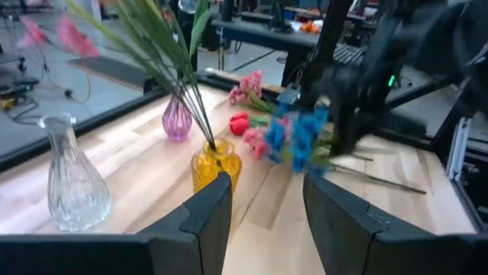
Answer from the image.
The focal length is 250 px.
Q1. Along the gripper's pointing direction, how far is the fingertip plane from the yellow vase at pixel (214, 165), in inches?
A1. 8.0 inches.

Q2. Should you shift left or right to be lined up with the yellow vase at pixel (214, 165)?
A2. Left.

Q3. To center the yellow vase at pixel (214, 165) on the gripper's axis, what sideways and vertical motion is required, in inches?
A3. 2.1 inches to the left; 3.6 inches down.

